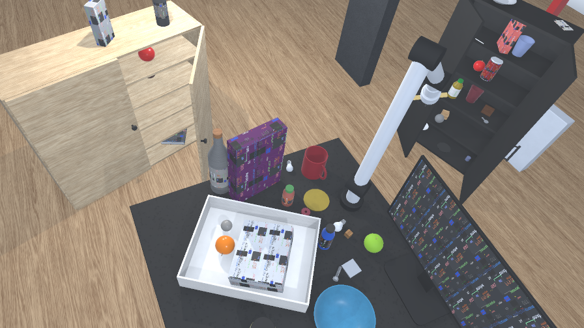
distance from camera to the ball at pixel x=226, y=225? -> 1.24 meters
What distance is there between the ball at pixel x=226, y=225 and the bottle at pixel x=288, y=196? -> 0.24 meters
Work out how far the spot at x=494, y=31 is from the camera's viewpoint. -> 2.00 meters
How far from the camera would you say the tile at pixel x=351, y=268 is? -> 1.24 meters
